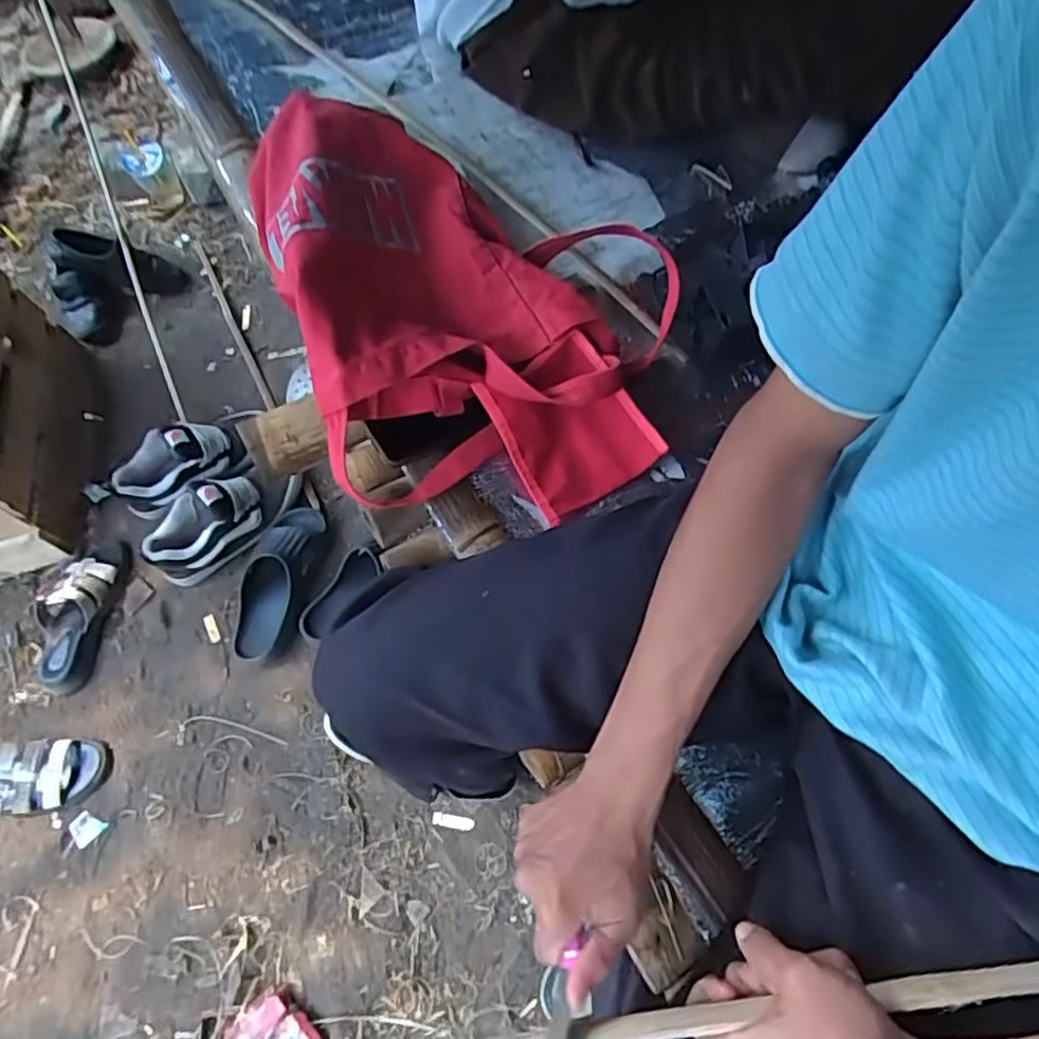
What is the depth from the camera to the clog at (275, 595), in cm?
111.2
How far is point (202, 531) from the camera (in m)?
1.091
